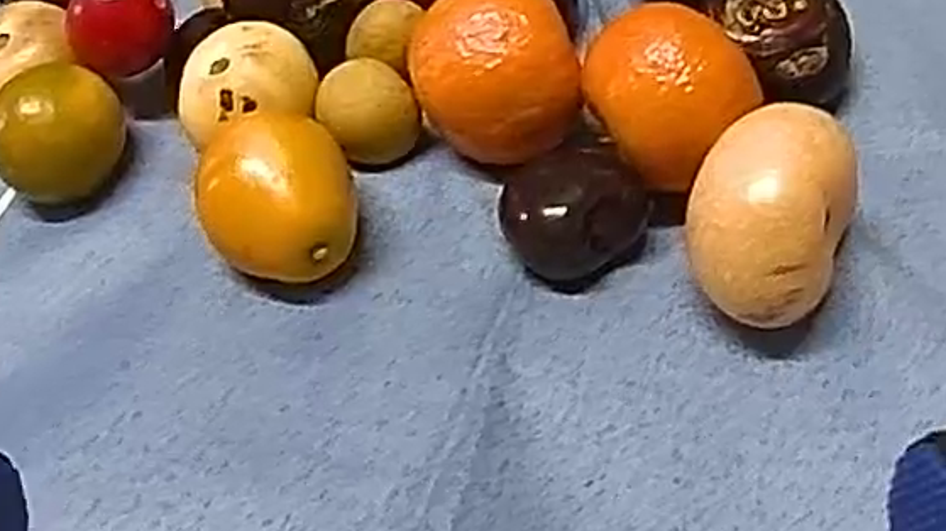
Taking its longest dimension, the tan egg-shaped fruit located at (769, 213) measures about 4.6 cm.
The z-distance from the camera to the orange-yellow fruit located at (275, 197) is 22.6 cm.
